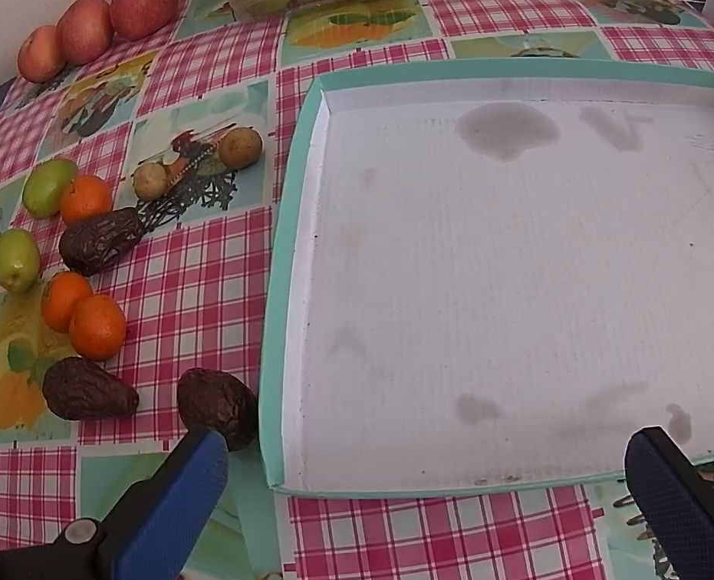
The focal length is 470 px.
**Can you tell how far the surface at (639,44) is from the camera?**
0.268 meters.

**Checking: how far is the surface at (330,261) from my camera right now?**
0.231 meters.

**Would you say the surface at (117,49) lies more than 0.2 meters from where the camera is? Return a boolean.**
True

